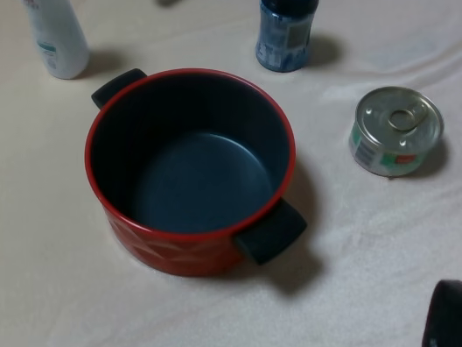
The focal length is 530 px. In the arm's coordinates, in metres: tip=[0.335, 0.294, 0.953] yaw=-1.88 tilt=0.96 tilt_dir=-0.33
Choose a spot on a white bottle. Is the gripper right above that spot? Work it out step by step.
White bottle: pixel (60, 42)
Where the gripper would land: below the picture
Gap right in the picture ≈ -0.103 m
Gap up in the picture ≈ 0.315 m
Picture right, in the arm's axes = (cos(yaw), sin(yaw)) = (cos(-1.88), sin(-1.88)) = (-0.304, -0.953)
Picture up, in the arm's axes = (-sin(yaw), cos(yaw)) = (0.953, -0.304)
Move = gap right · picture right + gap up · picture up = -0.103 · (-0.304, -0.953) + 0.315 · (0.953, -0.304) = (0.332, 0.002) m
Target = tip + move = (0.335, 0.294) + (0.332, 0.002) = (0.667, 0.296) m
Distance to move = √(0.332² + 0.002²) = 0.332 m
Lined up (within 0.02 m)? 0.332 ≥ 0.02, so no
